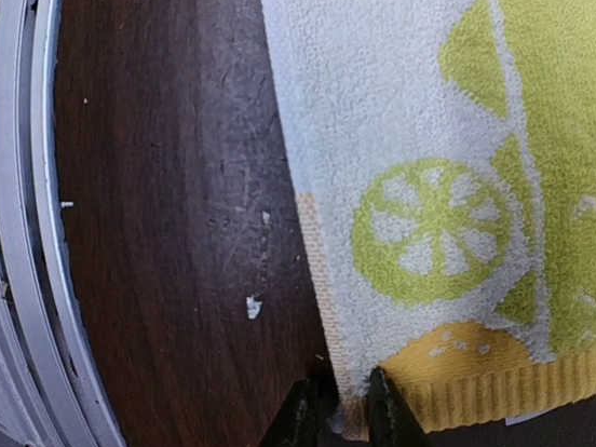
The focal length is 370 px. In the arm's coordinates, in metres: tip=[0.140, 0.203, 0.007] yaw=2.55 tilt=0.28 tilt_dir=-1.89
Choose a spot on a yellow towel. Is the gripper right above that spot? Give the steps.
Yellow towel: at (477, 93)
Going straight down, the gripper lands at: (343, 395)
Gap right in the picture ≈ 0.032 m
Gap up in the picture ≈ 0.079 m
Picture right, in the arm's axes = (cos(yaw), sin(yaw)) = (cos(2.55), sin(2.55)) = (-0.830, 0.558)
Picture up, in the arm's axes = (-sin(yaw), cos(yaw)) = (-0.558, -0.830)
Move = gap right × picture right + gap up × picture up = 0.032 × (-0.830, 0.558) + 0.079 × (-0.558, -0.830) = (-0.071, -0.048) m
Target = tip + move = (0.140, 0.203) + (-0.071, -0.048) = (0.069, 0.155) m
Distance to move = √((-0.071)² + (-0.048)²) = 0.086 m
Lined up (within 0.02 m)? 0.086 ≥ 0.02, so no
